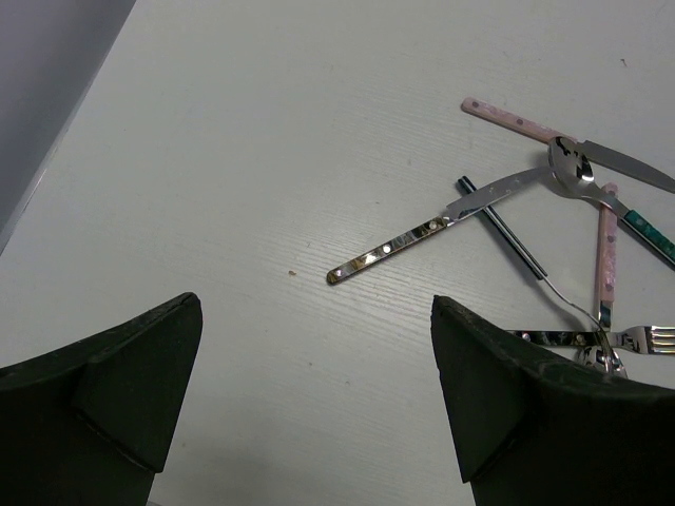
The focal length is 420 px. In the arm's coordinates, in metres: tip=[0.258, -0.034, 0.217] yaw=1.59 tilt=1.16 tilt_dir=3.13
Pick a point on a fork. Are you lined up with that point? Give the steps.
Fork: at (634, 338)
Spot straight below the gripper: (308, 343)
Error right in the image ≈ 0.282 m
Error up in the image ≈ 0.004 m
Image right, in the arm's axes = (cos(yaw), sin(yaw)) = (cos(1.59), sin(1.59)) = (-0.019, 1.000)
Image up, in the arm's axes = (-sin(yaw), cos(yaw)) = (-1.000, -0.019)
Move = error right × image right + error up × image up = 0.282 × (-0.019, 1.000) + 0.004 × (-1.000, -0.019) = (-0.009, 0.282) m
Target = tip + move = (0.258, -0.034) + (-0.009, 0.282) = (0.249, 0.248) m
Distance to move = √((-0.009)² + 0.282²) = 0.282 m
Lined up (within 0.02 m)? 0.282 ≥ 0.02, so no
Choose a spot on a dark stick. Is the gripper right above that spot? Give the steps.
Dark stick: at (501, 227)
Spot straight below the gripper: (308, 343)
Error right in the image ≈ 0.172 m
Error up in the image ≈ 0.103 m
Image right, in the arm's axes = (cos(yaw), sin(yaw)) = (cos(1.59), sin(1.59)) = (-0.019, 1.000)
Image up, in the arm's axes = (-sin(yaw), cos(yaw)) = (-1.000, -0.019)
Move = error right × image right + error up × image up = 0.172 × (-0.019, 1.000) + 0.103 × (-1.000, -0.019) = (-0.106, 0.170) m
Target = tip + move = (0.258, -0.034) + (-0.106, 0.170) = (0.152, 0.136) m
Distance to move = √((-0.106)² + 0.170²) = 0.200 m
Lined up (within 0.02 m)? 0.200 ≥ 0.02, so no
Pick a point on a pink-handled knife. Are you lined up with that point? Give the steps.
Pink-handled knife: at (527, 124)
Spot straight below the gripper: (308, 343)
Error right in the image ≈ 0.213 m
Error up in the image ≈ 0.212 m
Image right, in the arm's axes = (cos(yaw), sin(yaw)) = (cos(1.59), sin(1.59)) = (-0.019, 1.000)
Image up, in the arm's axes = (-sin(yaw), cos(yaw)) = (-1.000, -0.019)
Move = error right × image right + error up × image up = 0.213 × (-0.019, 1.000) + 0.212 × (-1.000, -0.019) = (-0.216, 0.209) m
Target = tip + move = (0.258, -0.034) + (-0.216, 0.209) = (0.042, 0.175) m
Distance to move = √((-0.216)² + 0.209²) = 0.301 m
Lined up (within 0.02 m)? 0.301 ≥ 0.02, so no
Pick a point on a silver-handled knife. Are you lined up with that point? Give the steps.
Silver-handled knife: at (422, 234)
Spot straight below the gripper: (308, 343)
Error right in the image ≈ 0.100 m
Error up in the image ≈ 0.095 m
Image right, in the arm's axes = (cos(yaw), sin(yaw)) = (cos(1.59), sin(1.59)) = (-0.019, 1.000)
Image up, in the arm's axes = (-sin(yaw), cos(yaw)) = (-1.000, -0.019)
Move = error right × image right + error up × image up = 0.100 × (-0.019, 1.000) + 0.095 × (-1.000, -0.019) = (-0.097, 0.098) m
Target = tip + move = (0.258, -0.034) + (-0.097, 0.098) = (0.161, 0.064) m
Distance to move = √((-0.097)² + 0.098²) = 0.138 m
Lined up (within 0.02 m)? 0.138 ≥ 0.02, so no
